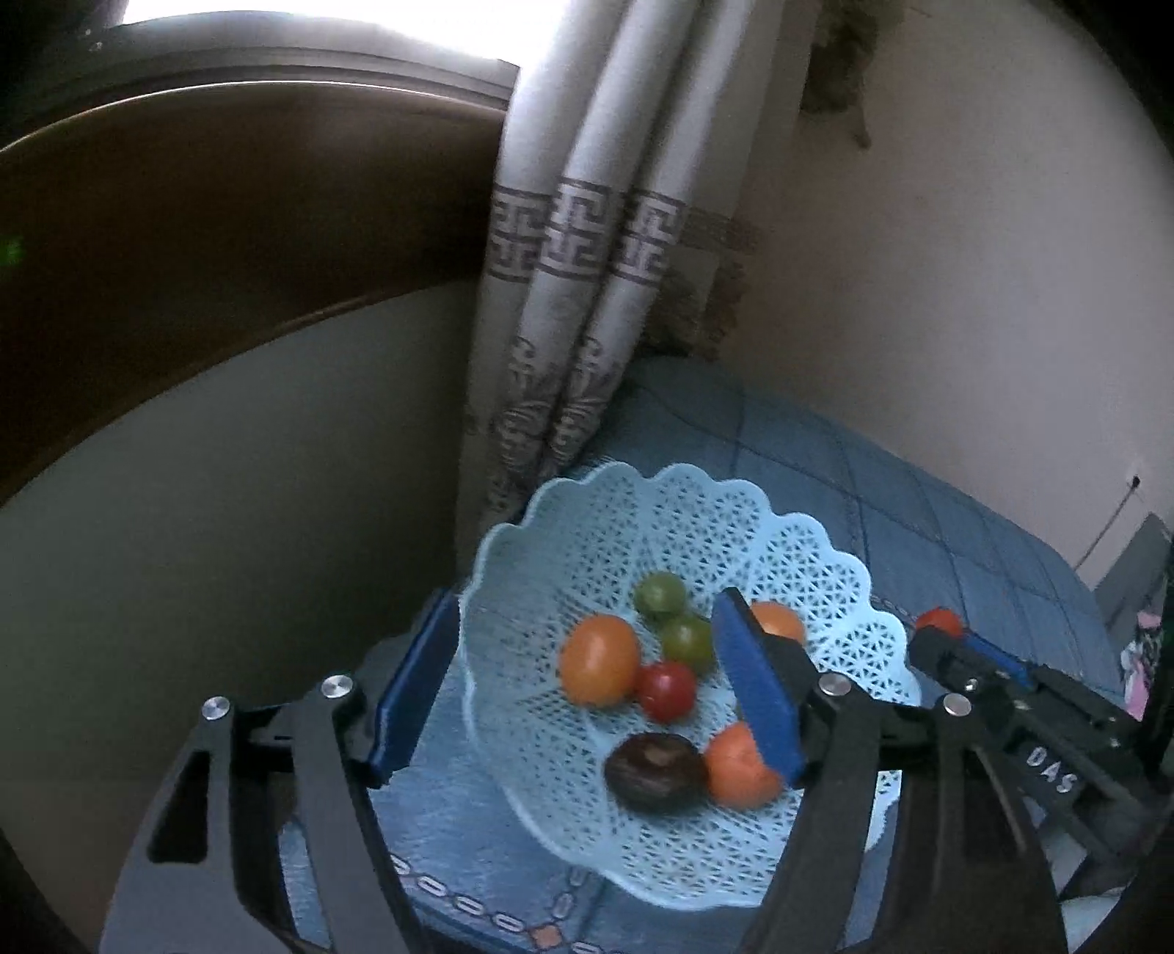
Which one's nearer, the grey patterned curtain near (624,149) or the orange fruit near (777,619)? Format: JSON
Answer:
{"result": "grey patterned curtain"}
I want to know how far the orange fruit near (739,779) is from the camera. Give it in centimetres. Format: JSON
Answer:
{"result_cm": 14.3}
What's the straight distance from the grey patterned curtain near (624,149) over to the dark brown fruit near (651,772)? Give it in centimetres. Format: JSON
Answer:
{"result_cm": 26.7}
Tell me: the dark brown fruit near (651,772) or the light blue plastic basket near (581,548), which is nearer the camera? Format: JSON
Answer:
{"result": "dark brown fruit"}
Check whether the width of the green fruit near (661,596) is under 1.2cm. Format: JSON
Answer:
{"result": false}
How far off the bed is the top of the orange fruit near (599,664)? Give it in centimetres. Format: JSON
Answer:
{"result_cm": 3.2}
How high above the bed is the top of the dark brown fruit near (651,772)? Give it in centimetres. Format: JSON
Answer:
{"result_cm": 2.9}
